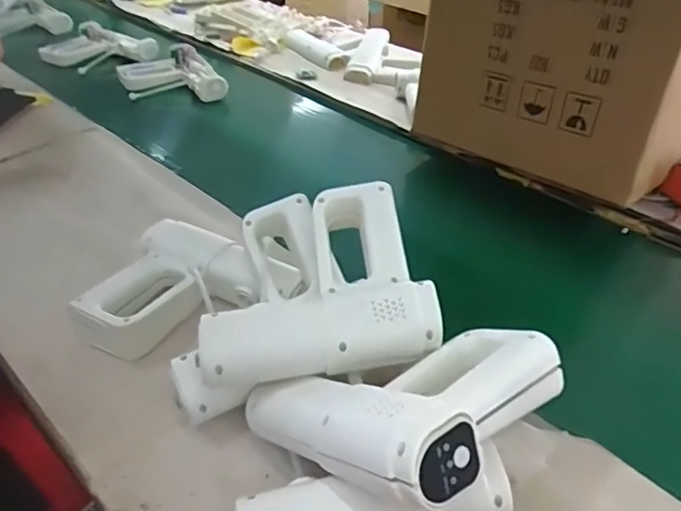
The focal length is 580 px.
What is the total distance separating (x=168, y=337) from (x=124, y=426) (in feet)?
0.422

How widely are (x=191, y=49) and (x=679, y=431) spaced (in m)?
1.236

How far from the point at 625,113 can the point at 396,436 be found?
0.585 metres

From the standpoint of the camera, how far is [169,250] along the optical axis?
2.243 ft

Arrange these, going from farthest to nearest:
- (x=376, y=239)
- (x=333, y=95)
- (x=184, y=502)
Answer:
(x=333, y=95)
(x=376, y=239)
(x=184, y=502)

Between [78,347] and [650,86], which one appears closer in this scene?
[78,347]

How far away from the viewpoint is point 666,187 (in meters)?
0.885

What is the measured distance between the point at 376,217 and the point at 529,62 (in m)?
0.407

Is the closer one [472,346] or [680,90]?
[472,346]

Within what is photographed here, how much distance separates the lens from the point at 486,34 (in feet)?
2.770

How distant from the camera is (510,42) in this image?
827 mm

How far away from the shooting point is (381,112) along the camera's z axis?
122.0 centimetres

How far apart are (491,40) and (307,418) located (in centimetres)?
63.8

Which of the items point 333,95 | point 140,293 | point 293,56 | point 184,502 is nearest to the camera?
point 184,502

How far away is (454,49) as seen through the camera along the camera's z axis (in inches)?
35.09

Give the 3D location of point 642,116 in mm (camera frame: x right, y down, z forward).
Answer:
(382, -176, 740)

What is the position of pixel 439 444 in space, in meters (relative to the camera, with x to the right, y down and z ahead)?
(0.063, 0.122, 0.375)

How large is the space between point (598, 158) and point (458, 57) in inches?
10.35

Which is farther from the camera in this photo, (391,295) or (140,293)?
(140,293)

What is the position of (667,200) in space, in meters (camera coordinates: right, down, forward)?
(0.503, -0.085, 0.901)

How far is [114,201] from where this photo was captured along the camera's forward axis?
1.002 meters

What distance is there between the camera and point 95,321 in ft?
2.012

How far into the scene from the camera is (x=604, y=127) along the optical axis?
77.5 centimetres
